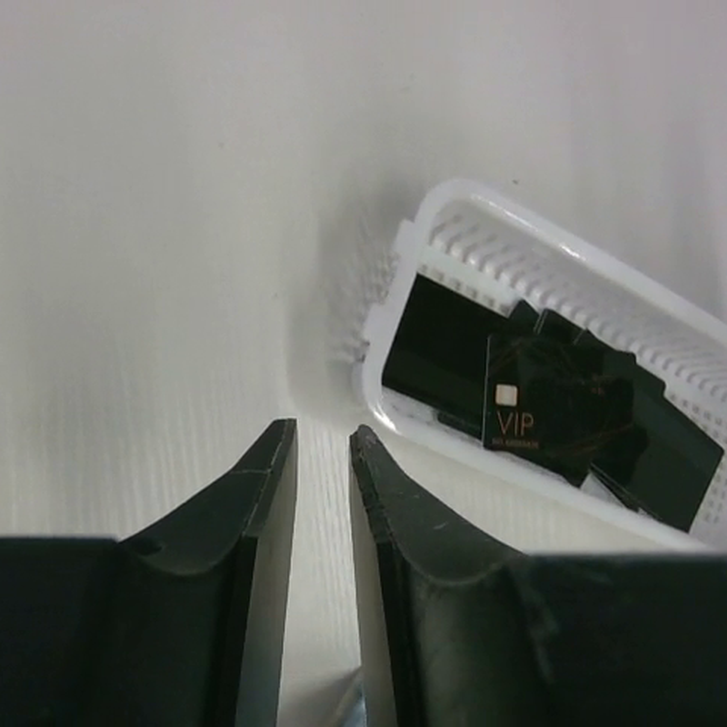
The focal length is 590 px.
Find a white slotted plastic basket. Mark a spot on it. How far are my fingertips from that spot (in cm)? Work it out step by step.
Where the fingertips would meet: at (318, 440), depth ~ 14.9 cm
White slotted plastic basket: at (470, 238), depth ~ 27.0 cm
Forward = object depth - fingertip depth = 27.0 - 14.9 = 12.1 cm
Right of the fingertips ~ 7.0 cm
Down from the fingertips ~ -7.7 cm
Total distance = sqrt(forward**2 + right**2 + down**2) = sqrt(12.1**2 + 7.0**2 + (-7.7)**2) = 16.0 cm
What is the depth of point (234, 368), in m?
0.241
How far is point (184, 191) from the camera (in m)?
0.236
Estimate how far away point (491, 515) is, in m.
0.279
